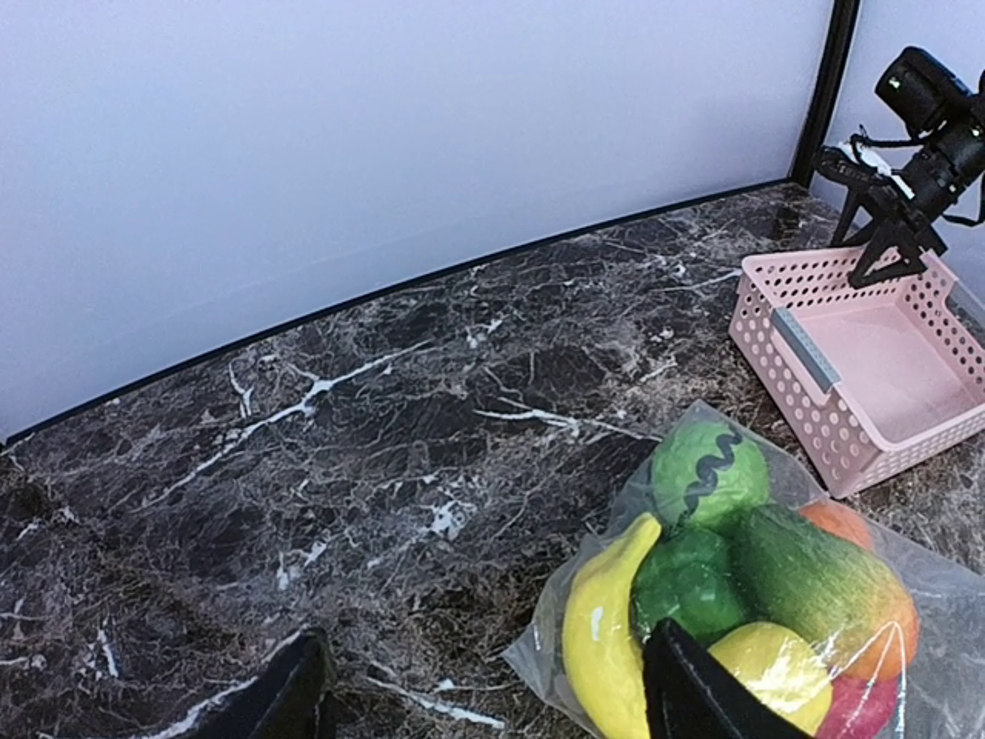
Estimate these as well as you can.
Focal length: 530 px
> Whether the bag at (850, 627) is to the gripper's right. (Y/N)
Y.
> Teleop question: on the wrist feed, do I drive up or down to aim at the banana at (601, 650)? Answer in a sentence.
I'd say down.
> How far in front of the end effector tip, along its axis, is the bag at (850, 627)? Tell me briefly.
2.3 inches in the pointing direction.
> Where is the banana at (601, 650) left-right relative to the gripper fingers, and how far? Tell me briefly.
Something like 2.1 inches to the right.
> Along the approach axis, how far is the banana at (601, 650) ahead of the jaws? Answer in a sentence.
It's 3.2 inches.
